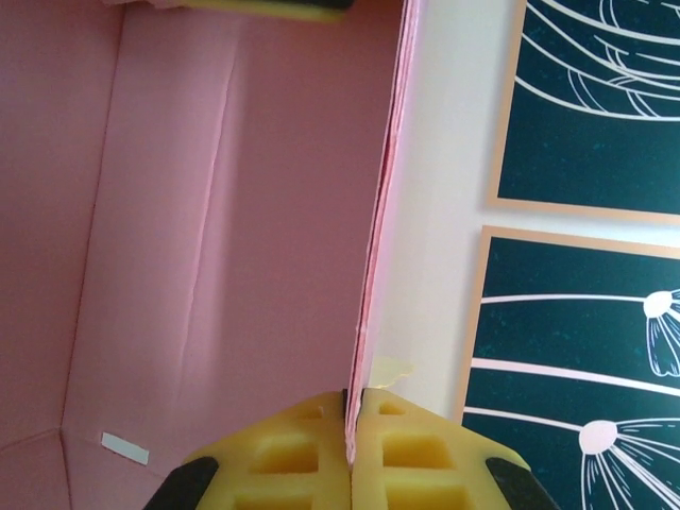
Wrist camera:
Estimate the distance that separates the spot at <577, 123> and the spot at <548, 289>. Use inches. about 6.9 inches
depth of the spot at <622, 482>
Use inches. about 16.8 inches
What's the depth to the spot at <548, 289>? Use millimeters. about 447 millimeters
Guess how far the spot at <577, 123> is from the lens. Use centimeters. about 43.5 centimeters
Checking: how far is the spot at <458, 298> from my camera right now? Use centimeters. about 48.0 centimeters
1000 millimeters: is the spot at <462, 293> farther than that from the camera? no
